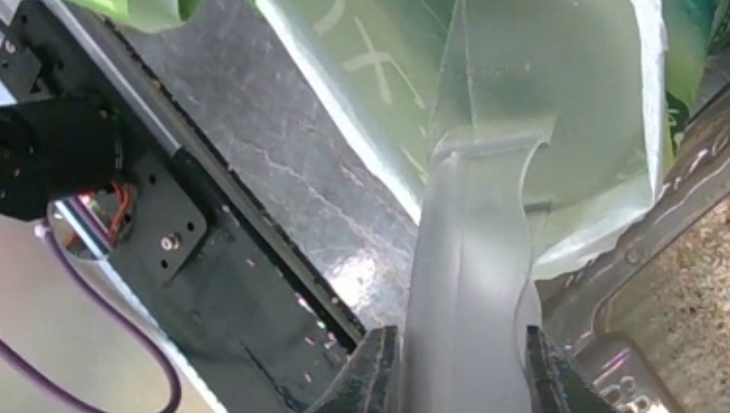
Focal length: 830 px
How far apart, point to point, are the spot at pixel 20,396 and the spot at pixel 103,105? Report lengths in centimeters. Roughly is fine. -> 30
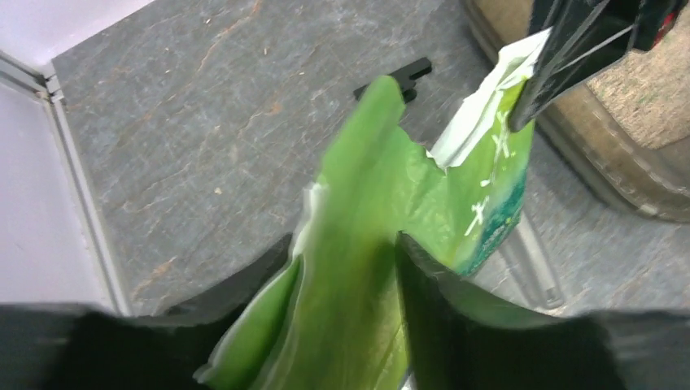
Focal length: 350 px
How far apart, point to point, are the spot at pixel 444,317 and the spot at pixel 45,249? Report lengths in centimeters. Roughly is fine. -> 52
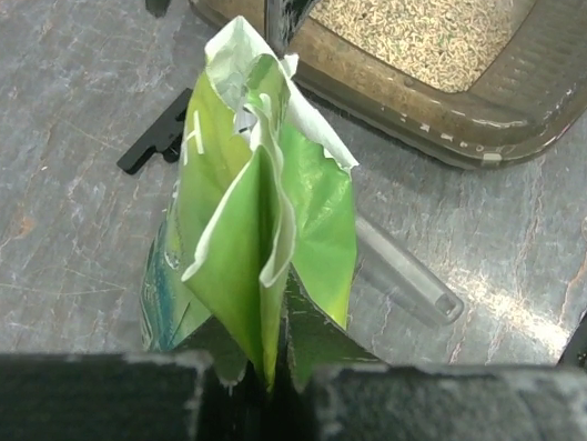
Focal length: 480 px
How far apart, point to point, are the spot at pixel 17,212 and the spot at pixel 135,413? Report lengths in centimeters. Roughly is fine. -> 48
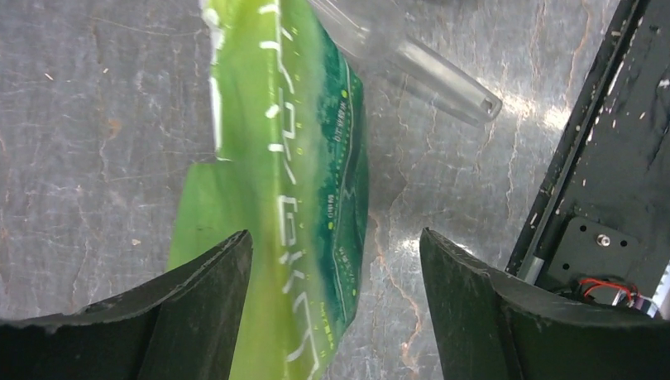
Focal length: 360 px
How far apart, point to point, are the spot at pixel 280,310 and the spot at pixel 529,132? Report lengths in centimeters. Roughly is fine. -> 31
